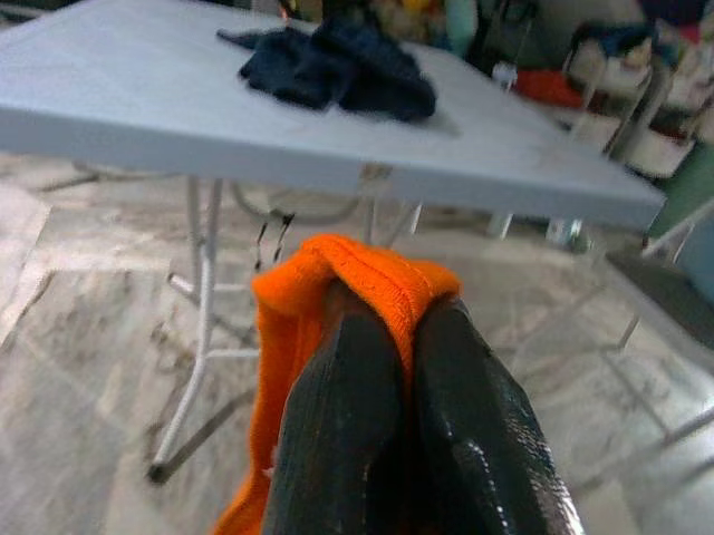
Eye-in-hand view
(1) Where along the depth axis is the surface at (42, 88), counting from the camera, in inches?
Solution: The estimated depth of the surface at (42, 88) from the camera is 15.5 inches.
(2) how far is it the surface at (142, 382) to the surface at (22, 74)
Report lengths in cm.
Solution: The distance separating the surface at (142, 382) and the surface at (22, 74) is roughly 77.3 centimetres.
